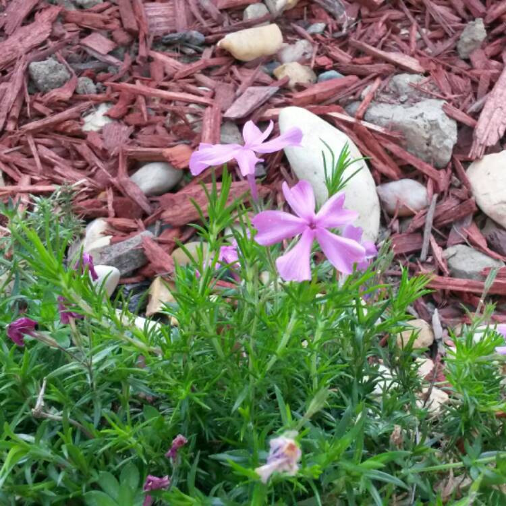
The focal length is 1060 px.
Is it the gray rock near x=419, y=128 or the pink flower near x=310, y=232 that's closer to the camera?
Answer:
The pink flower.
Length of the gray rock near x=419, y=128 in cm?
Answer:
Roughly 3.8 centimetres.
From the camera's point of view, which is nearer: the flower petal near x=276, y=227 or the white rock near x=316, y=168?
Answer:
The flower petal.
